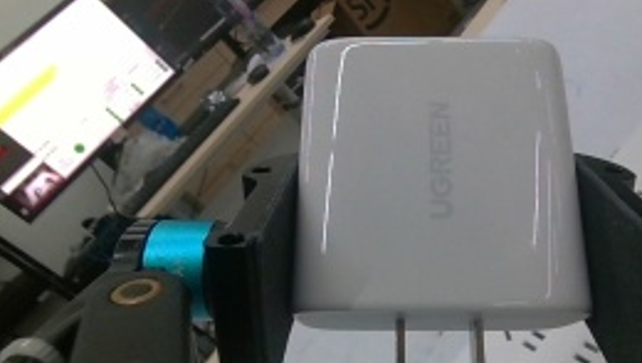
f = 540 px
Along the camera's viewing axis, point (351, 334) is 0.37 m out.
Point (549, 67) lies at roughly 0.08 m from the camera.
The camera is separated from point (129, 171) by 1.68 m.
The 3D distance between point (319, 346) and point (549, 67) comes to 0.34 m.
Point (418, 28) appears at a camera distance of 2.71 m.
